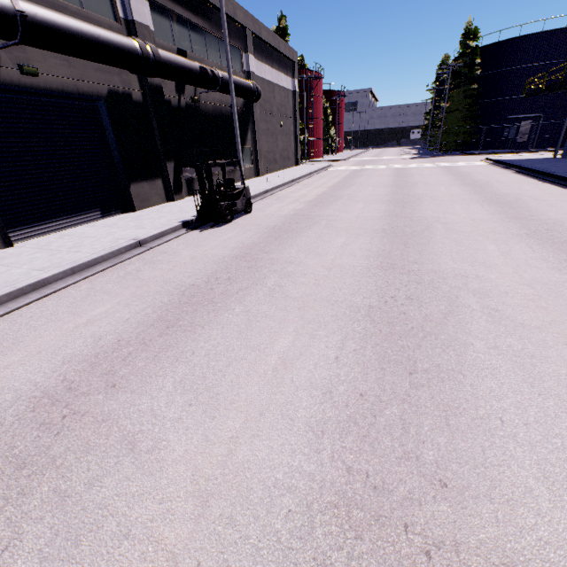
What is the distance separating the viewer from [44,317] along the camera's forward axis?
534 centimetres

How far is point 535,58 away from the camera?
33.2m

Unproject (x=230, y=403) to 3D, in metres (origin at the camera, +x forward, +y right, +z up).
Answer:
(3.27, -0.61, -1.39)

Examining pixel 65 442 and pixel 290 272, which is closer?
pixel 65 442

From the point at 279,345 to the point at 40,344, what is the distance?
388 centimetres

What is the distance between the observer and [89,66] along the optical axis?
419 inches

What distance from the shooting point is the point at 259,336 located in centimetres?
440

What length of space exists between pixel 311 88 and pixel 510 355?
162 ft

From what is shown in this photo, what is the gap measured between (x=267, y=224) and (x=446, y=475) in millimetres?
9240

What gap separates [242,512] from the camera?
90.1 inches

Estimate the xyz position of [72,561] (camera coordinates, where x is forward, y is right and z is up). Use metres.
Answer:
(2.08, -1.55, -2.04)

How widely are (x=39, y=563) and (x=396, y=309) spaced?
16.1 ft

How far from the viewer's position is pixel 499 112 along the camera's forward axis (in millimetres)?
36844

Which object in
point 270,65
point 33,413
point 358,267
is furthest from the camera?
point 270,65

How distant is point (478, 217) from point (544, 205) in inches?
126

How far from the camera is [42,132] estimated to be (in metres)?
9.70

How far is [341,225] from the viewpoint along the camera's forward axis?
32.3 feet

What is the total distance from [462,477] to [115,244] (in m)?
9.44

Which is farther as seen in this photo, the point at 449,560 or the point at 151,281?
the point at 151,281

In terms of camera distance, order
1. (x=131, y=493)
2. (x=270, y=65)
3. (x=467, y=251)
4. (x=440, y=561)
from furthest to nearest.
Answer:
(x=270, y=65) > (x=467, y=251) > (x=131, y=493) > (x=440, y=561)

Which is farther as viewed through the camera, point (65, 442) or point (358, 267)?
point (358, 267)

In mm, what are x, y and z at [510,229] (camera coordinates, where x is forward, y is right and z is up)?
(8281, 6638, 1566)

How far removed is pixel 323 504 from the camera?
2.30m
